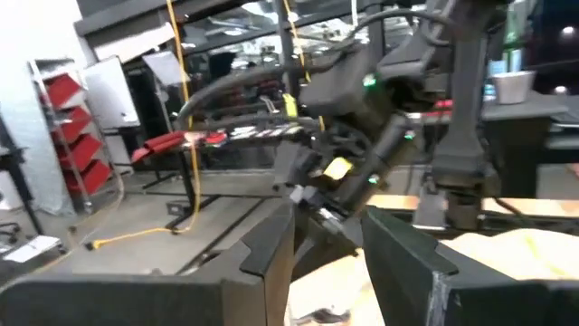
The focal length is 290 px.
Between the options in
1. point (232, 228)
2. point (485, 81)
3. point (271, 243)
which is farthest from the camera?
point (232, 228)

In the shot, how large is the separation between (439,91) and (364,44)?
0.098m

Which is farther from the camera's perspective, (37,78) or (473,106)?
(37,78)

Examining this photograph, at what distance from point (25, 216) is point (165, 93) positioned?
2.046m

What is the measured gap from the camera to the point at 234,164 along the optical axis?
169.04 inches

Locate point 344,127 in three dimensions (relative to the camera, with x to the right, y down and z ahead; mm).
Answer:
(50, -37, 282)

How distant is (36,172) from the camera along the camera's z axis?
329.3 cm

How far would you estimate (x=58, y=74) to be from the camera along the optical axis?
334.5 centimetres

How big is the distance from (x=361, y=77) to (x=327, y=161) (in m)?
0.079

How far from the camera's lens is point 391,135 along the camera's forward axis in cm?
28.9

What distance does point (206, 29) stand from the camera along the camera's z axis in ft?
11.648

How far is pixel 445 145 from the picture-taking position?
0.471 meters

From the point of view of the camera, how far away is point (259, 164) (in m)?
4.097

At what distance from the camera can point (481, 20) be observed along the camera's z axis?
0.402m

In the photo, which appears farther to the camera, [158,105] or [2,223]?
[158,105]

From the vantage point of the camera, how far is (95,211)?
3.716 m

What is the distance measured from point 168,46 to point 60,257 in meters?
2.601

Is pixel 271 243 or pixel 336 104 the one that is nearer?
pixel 271 243

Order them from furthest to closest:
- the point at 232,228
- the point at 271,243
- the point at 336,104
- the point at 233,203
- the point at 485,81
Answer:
the point at 233,203 → the point at 232,228 → the point at 485,81 → the point at 336,104 → the point at 271,243

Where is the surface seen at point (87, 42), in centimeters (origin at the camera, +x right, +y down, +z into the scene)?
(-268.6, -162.0, 379.8)

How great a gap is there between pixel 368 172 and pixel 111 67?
3.970 meters

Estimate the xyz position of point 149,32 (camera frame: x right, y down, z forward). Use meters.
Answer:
(-1.773, -1.662, 3.614)

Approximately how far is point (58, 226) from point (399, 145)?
4137 mm
